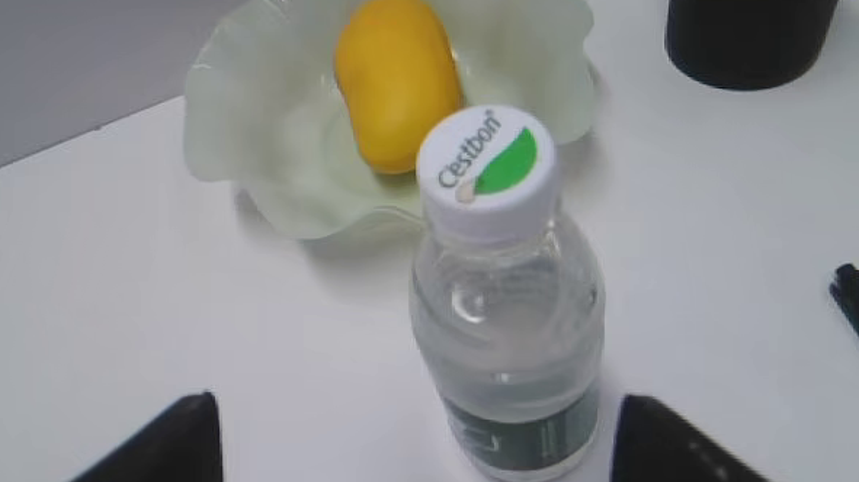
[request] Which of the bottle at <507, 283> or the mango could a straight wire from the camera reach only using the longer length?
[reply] The mango.
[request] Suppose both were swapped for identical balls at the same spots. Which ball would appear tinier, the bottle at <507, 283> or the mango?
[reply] The mango.
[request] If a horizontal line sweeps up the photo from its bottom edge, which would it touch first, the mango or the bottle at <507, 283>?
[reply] The bottle.
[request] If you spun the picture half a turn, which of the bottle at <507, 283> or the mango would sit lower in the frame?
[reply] The mango.
